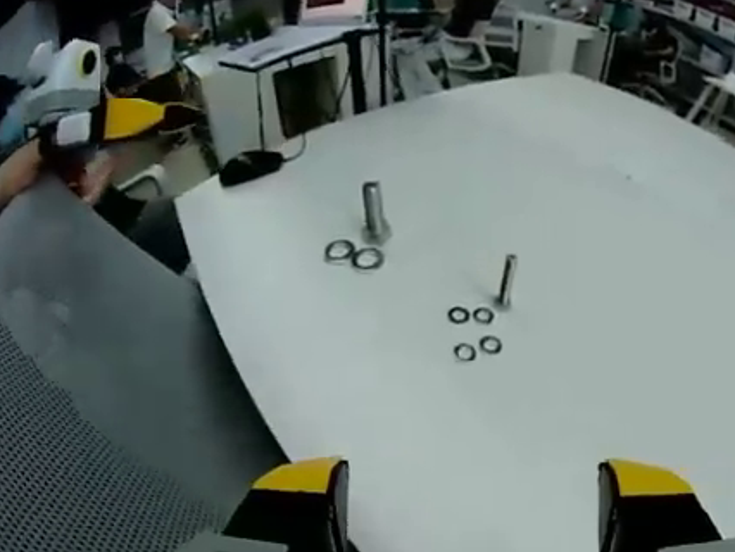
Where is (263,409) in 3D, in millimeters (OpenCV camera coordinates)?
(-92, 108, 284)

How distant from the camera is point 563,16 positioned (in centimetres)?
341.9

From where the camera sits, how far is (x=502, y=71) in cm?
308.2

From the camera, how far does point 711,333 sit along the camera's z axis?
0.813ft

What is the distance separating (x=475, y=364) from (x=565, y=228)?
222 mm

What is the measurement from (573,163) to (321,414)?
51.7 centimetres

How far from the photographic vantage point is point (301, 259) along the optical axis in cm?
40.6

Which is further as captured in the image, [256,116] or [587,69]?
[587,69]

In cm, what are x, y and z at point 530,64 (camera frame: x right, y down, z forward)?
(146.3, -215.0, 293.0)

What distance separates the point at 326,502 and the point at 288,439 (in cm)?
20.2

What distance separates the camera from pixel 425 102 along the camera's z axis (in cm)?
73.2

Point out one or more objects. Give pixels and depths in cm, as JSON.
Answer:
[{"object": "bench", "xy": [654, 252], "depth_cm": 34.0}, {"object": "stud", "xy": [504, 282], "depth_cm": 29.5}]

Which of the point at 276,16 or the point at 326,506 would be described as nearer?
the point at 326,506

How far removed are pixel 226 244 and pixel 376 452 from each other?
12.93 inches

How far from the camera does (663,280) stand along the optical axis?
0.309 metres

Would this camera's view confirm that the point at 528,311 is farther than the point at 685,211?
No

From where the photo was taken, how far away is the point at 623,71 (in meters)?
2.945

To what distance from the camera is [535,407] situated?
245 millimetres
